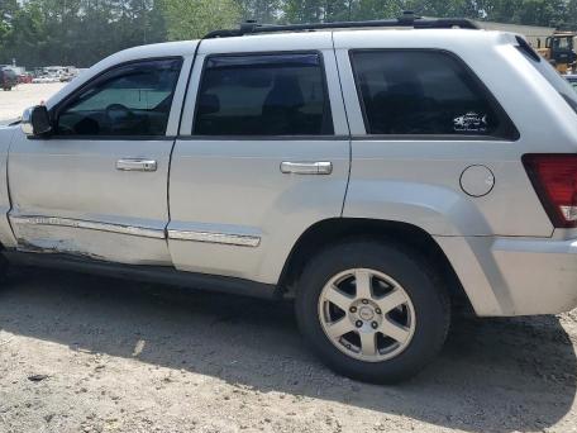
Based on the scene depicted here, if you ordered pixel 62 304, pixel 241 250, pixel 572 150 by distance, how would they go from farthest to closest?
pixel 62 304 > pixel 241 250 > pixel 572 150

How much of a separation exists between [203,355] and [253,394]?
1.82 ft

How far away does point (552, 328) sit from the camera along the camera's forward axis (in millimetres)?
4320

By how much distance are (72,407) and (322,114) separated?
2073 mm

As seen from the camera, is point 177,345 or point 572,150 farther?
point 177,345

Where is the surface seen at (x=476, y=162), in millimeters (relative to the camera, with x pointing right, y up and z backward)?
(928, 269, -3134)

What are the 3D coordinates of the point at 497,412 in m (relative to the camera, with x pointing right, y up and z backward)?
(1.07, -1.00, -3.30)

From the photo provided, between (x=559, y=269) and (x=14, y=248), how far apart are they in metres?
3.54

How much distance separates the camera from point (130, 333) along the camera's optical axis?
4090mm

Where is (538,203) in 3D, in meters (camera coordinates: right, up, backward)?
(1.20, 0.07, -3.08)

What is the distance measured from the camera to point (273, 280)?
12.0 feet

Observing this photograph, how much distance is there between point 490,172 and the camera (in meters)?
3.12

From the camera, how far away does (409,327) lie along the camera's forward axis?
11.1 feet

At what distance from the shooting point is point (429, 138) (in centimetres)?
325

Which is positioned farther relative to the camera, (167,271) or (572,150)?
(167,271)

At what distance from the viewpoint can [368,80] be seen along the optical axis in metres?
3.43

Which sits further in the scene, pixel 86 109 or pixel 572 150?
pixel 86 109

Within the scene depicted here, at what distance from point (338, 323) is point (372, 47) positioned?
1.55 metres

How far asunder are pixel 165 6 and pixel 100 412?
74.5 m

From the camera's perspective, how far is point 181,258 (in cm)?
384

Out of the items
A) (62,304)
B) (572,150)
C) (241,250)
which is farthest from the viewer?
(62,304)

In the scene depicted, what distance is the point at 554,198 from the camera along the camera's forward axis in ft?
10.1

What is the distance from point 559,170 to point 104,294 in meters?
3.34
